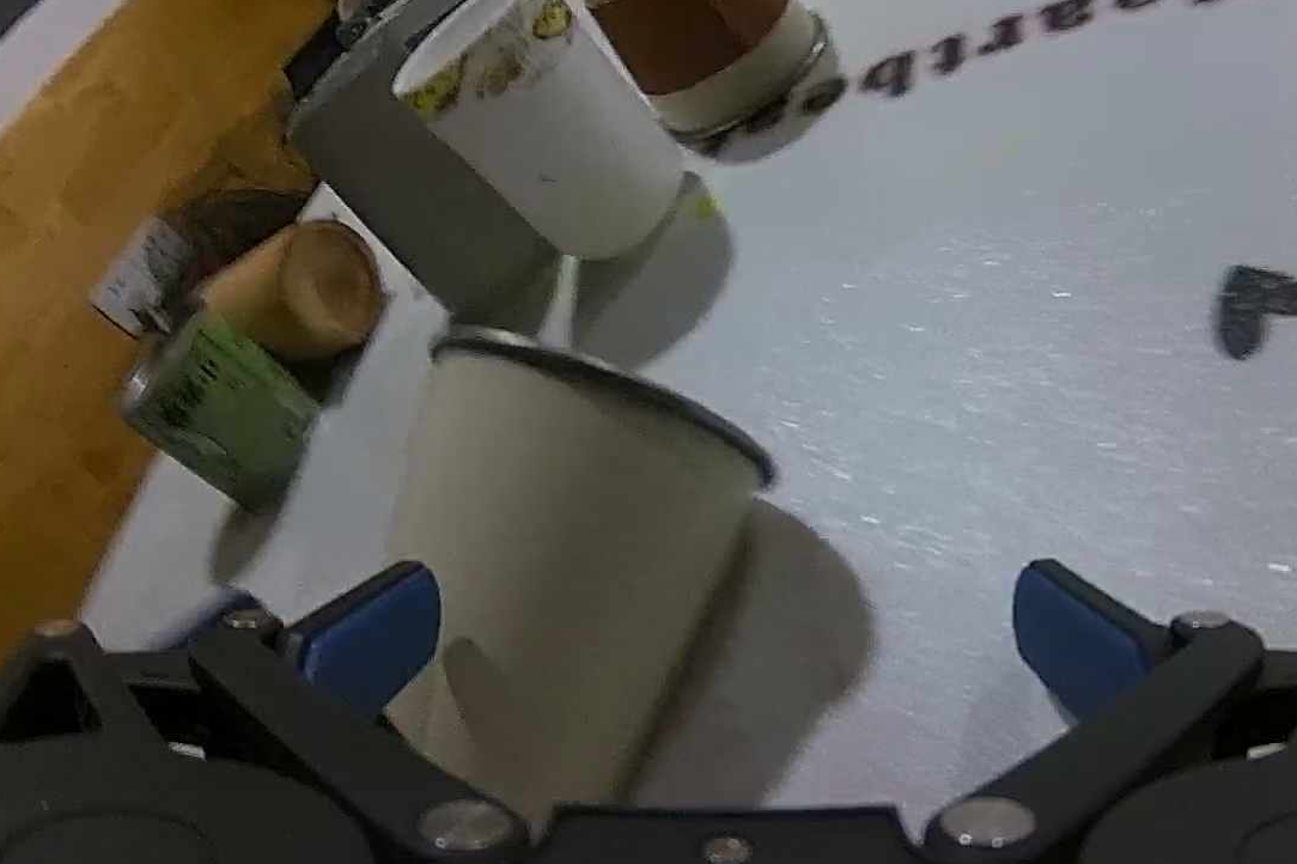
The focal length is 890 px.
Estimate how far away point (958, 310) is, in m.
0.22
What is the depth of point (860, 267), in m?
0.25
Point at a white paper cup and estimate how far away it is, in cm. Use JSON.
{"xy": [578, 503], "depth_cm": 16.0}
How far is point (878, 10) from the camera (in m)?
0.34
